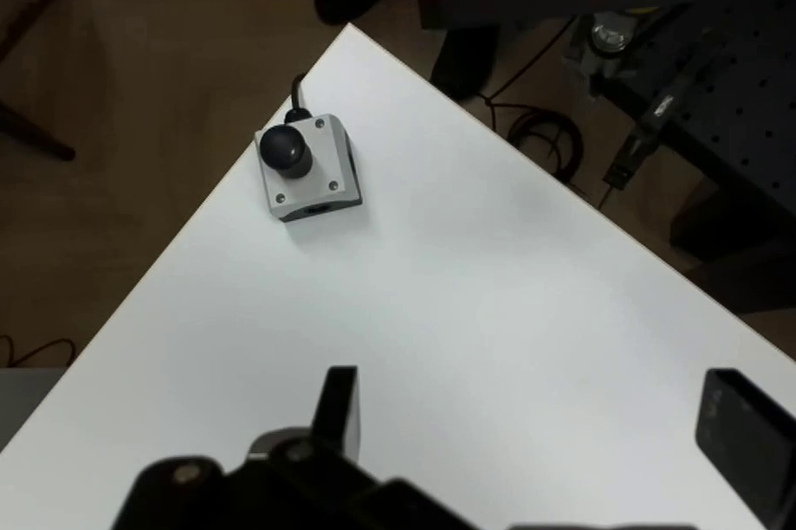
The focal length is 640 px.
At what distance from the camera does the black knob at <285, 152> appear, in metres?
It's roughly 0.518 metres from the lens.
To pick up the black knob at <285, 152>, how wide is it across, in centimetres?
Close to 4.7 centimetres.
